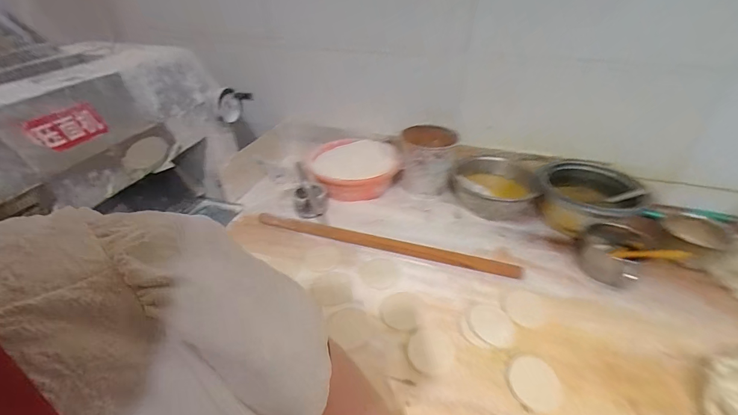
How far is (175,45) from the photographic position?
833mm

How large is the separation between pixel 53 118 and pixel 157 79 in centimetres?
27.6

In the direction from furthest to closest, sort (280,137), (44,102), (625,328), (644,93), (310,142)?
(280,137), (310,142), (644,93), (625,328), (44,102)

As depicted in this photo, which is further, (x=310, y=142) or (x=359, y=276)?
(x=310, y=142)

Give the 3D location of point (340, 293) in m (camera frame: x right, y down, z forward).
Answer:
(-0.062, 0.186, 0.752)

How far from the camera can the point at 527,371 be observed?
60.4cm

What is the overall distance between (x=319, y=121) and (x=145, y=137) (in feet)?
2.708

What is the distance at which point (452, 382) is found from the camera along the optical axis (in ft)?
1.942

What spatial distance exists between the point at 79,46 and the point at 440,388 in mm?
1039

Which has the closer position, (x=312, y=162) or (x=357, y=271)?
(x=357, y=271)

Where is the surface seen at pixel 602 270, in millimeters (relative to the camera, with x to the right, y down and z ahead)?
(519, 140, 769)

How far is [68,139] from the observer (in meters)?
0.599

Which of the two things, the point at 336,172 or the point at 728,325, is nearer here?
the point at 728,325

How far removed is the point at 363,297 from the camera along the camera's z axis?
2.424 feet

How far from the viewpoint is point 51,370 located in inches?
5.07

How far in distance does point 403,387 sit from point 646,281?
0.604m

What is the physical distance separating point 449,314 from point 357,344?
0.197m

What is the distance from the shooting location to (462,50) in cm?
111.9

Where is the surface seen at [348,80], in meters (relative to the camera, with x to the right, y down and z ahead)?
(-0.074, -0.468, 1.278)

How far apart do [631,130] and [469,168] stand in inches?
18.01

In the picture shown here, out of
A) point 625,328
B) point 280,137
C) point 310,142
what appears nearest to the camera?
point 625,328

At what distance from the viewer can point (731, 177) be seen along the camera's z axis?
0.927m

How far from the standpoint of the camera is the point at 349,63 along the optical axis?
1179mm
